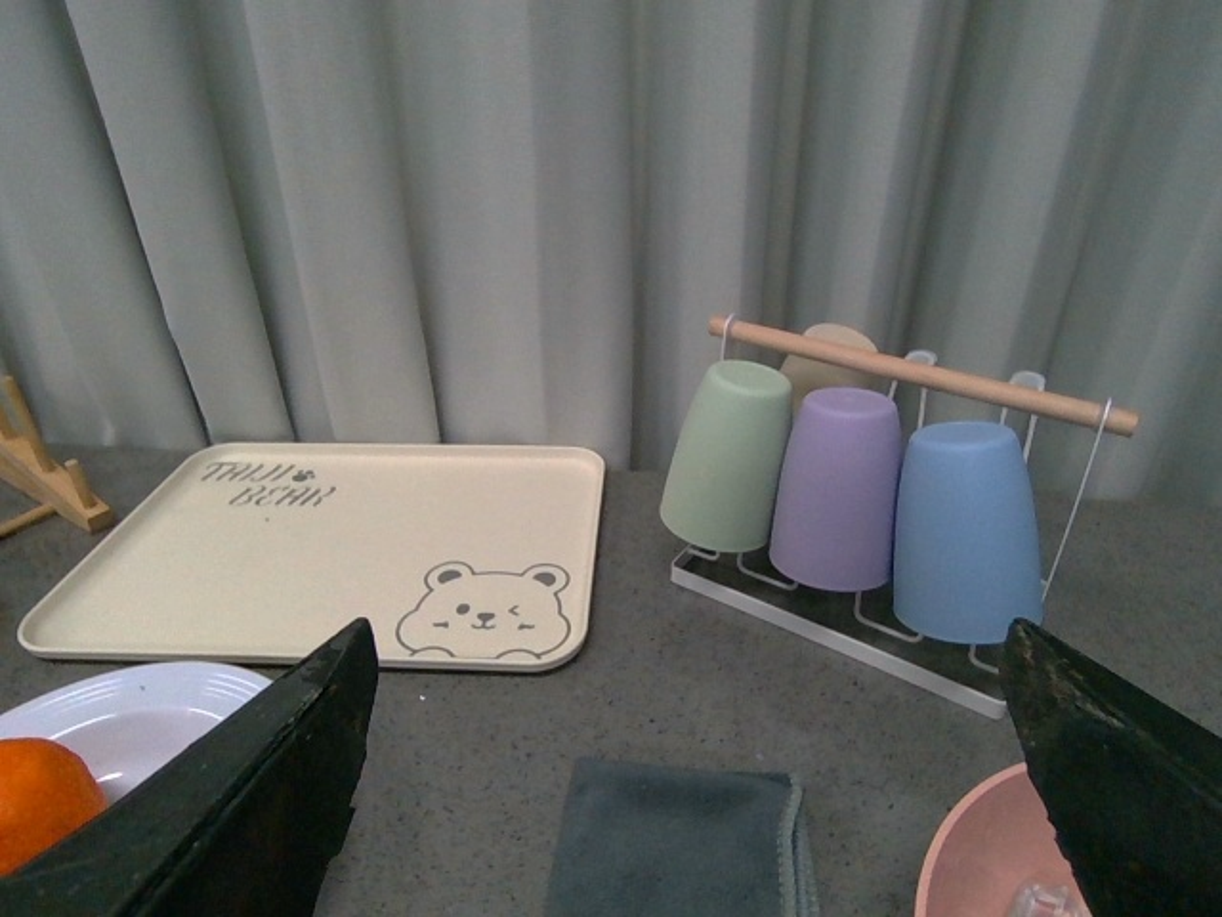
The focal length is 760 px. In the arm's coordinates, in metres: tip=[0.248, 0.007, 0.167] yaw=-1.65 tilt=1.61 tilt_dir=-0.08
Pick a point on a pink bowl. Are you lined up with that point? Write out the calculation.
Pink bowl: pixel (965, 870)
Where the gripper would land if lowered straight down: below the image
Gap right in the image ≈ 0.120 m
Gap up in the image ≈ 0.103 m
Image right, in the arm's axes = (cos(yaw), sin(yaw)) = (cos(-1.65), sin(-1.65)) = (-0.079, -0.997)
Image up, in the arm's axes = (-sin(yaw), cos(yaw)) = (0.997, -0.079)
Move = gap right · image right + gap up · image up = 0.120 · (-0.079, -0.997) + 0.103 · (0.997, -0.079) = (0.093, -0.128) m
Goal = tip + move = (0.248, 0.007) + (0.093, -0.128) = (0.341, -0.121) m
Length of the move = √(0.093² + (-0.128)²) = 0.158 m
Lined up (within 0.02 m)? 0.158 ≥ 0.02, so no
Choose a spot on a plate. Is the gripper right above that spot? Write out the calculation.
Plate: pixel (128, 717)
Where the gripper would land if lowered straight down: below the image
Gap right in the image ≈ -0.282 m
Gap up in the image ≈ 0.227 m
Image right, in the arm's axes = (cos(yaw), sin(yaw)) = (cos(-1.65), sin(-1.65)) = (-0.079, -0.997)
Image up, in the arm's axes = (-sin(yaw), cos(yaw)) = (0.997, -0.079)
Move = gap right · image right + gap up · image up = -0.282 · (-0.079, -0.997) + 0.227 · (0.997, -0.079) = (0.249, 0.263) m
Goal = tip + move = (0.248, 0.007) + (0.249, 0.263) = (0.497, 0.270) m
Length of the move = √(0.249² + 0.263²) = 0.362 m
Lined up (within 0.02 m)? 0.362 ≥ 0.02, so no
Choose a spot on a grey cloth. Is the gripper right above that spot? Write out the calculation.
Grey cloth: pixel (669, 841)
Where the gripper would land if lowered straight down: below the image
Gap right in the image ≈ 0.012 m
Gap up in the image ≈ 0.160 m
Image right, in the arm's axes = (cos(yaw), sin(yaw)) = (cos(-1.65), sin(-1.65)) = (-0.079, -0.997)
Image up, in the arm's axes = (-sin(yaw), cos(yaw)) = (0.997, -0.079)
Move = gap right · image right + gap up · image up = 0.012 · (-0.079, -0.997) + 0.160 · (0.997, -0.079) = (0.159, -0.025) m
Goal = tip + move = (0.248, 0.007) + (0.159, -0.025) = (0.407, -0.018) m
Length of the move = √(0.159² + (-0.025)²) = 0.161 m
Lined up (within 0.02 m)? 0.161 ≥ 0.02, so no
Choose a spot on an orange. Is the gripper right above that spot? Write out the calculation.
Orange: pixel (48, 788)
Where the gripper would land if lowered straight down: below the image
Gap right in the image ≈ -0.265 m
Gap up in the image ≈ 0.154 m
Image right, in the arm's axes = (cos(yaw), sin(yaw)) = (cos(-1.65), sin(-1.65)) = (-0.079, -0.997)
Image up, in the arm's axes = (-sin(yaw), cos(yaw)) = (0.997, -0.079)
Move = gap right · image right + gap up · image up = -0.265 · (-0.079, -0.997) + 0.154 · (0.997, -0.079) = (0.174, 0.252) m
Goal = tip + move = (0.248, 0.007) + (0.174, 0.252) = (0.422, 0.259) m
Length of the move = √(0.174² + 0.252²) = 0.306 m
Lined up (within 0.02 m)? 0.306 ≥ 0.02, so no
